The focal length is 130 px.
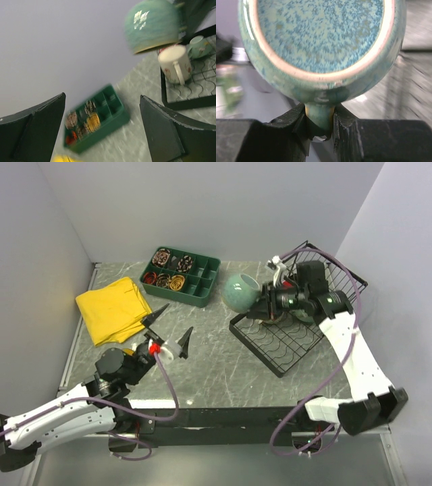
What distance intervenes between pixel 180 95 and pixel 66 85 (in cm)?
52.6

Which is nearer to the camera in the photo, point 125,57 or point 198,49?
point 198,49

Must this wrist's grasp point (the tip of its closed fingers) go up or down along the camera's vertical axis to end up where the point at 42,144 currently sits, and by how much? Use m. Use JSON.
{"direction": "down", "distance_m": 0.029}

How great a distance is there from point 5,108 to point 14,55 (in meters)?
0.240

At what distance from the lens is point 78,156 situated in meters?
0.566

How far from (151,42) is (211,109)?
1.136 ft

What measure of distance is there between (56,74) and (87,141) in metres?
0.345

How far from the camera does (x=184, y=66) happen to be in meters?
0.474

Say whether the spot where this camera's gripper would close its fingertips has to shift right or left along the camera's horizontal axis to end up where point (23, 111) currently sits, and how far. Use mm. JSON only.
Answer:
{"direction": "left", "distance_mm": 54}

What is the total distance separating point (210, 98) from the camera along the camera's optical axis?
369mm

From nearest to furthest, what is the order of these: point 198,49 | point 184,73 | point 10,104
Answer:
point 184,73 < point 198,49 < point 10,104

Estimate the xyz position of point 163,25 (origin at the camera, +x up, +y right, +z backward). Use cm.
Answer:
(9.1, 9.1, -21.2)

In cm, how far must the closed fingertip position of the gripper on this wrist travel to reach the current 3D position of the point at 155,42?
13.8

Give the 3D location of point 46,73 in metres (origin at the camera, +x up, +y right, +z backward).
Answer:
(0.037, -0.292, -0.627)

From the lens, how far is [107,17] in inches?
27.45

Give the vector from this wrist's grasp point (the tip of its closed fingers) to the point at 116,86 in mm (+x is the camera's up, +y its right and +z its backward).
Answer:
(-12, 60, -642)

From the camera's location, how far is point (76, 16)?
62.9cm

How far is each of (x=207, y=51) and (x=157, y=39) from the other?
0.467 meters

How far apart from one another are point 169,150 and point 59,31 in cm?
65.3

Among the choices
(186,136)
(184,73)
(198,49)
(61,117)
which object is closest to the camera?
(186,136)

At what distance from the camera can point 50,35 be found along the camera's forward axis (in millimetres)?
598

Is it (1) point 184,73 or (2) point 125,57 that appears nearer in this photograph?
(1) point 184,73

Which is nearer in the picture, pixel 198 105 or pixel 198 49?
pixel 198 105

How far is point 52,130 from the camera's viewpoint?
0.116m

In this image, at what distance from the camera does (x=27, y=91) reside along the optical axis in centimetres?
60.8

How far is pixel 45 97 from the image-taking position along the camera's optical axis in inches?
25.50

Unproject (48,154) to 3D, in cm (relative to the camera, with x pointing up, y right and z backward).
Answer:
(-6.1, -4.9, -10.9)
